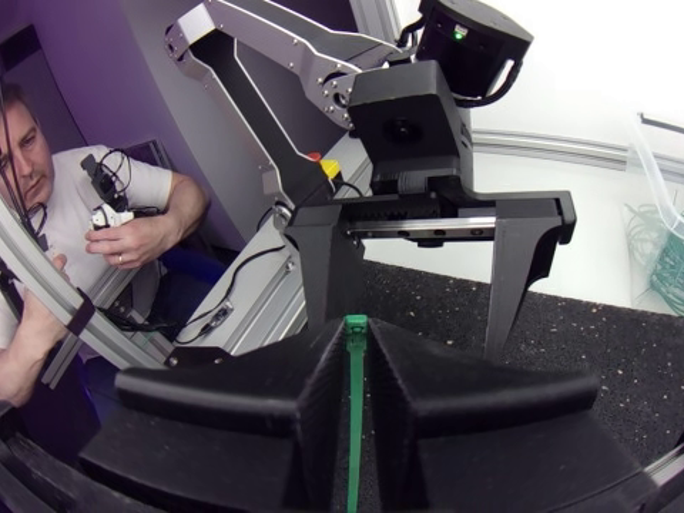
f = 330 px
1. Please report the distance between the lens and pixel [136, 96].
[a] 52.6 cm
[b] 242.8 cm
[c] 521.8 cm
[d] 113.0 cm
[d]
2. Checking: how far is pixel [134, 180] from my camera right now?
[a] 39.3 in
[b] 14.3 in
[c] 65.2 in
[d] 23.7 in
[d]
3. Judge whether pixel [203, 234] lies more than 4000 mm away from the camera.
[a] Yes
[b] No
[b]
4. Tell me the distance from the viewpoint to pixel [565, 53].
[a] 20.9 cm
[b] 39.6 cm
[b]
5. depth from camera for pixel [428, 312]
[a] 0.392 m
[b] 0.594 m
[a]
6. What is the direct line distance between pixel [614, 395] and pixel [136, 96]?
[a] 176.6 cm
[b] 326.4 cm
[a]
